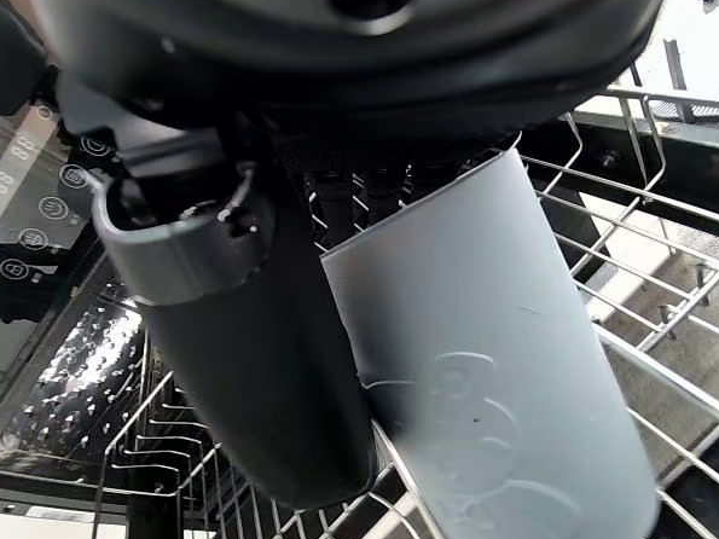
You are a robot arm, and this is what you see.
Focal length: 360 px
Can you tell how far the spot at pixel (297, 243) is from the camera in m? Estimated at 0.06 meters.
What's the camera depth reading for the spot at pixel (545, 534) in m? Depth: 0.09 meters.
Give me the depth of the spot at pixel (259, 479). Measure in m. 0.08 meters from the camera.
